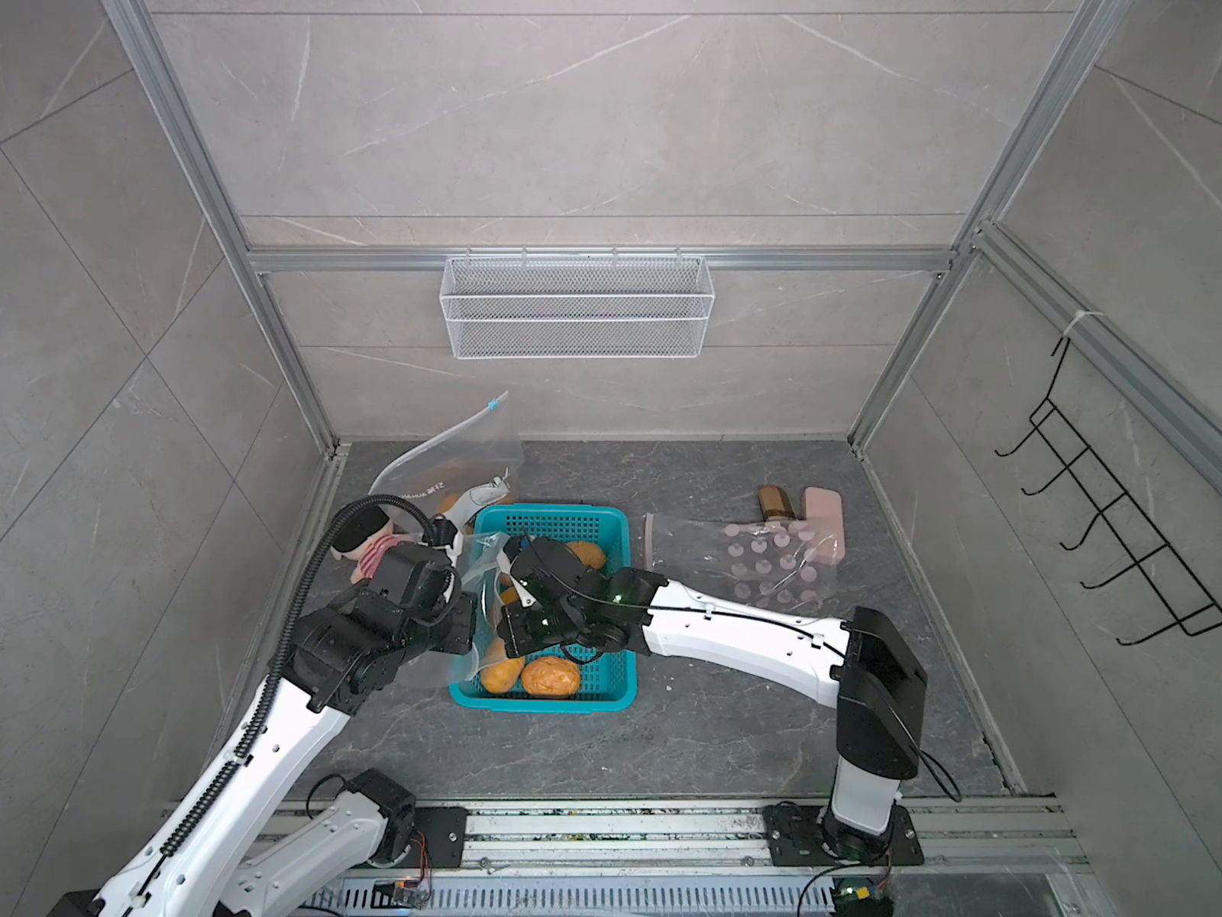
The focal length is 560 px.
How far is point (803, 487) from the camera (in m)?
1.141
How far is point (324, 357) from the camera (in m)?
1.107
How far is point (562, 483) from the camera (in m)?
1.163
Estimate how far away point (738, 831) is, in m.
0.764
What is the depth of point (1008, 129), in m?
0.808
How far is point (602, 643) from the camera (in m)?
0.575
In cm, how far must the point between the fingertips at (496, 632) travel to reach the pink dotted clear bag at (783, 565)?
50.2
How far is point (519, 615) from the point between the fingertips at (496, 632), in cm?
10.3
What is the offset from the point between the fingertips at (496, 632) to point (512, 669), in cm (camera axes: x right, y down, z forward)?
1.5, 7.6, 7.7
